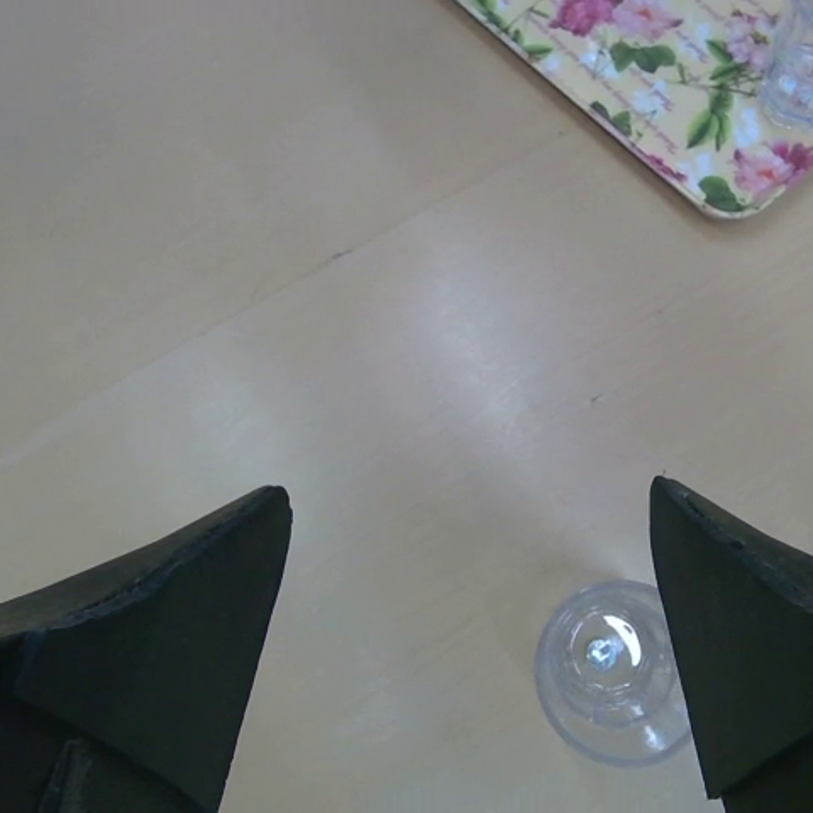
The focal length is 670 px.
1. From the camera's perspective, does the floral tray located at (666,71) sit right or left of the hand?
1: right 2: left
1
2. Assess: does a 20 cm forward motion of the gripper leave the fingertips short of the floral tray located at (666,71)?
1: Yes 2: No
1
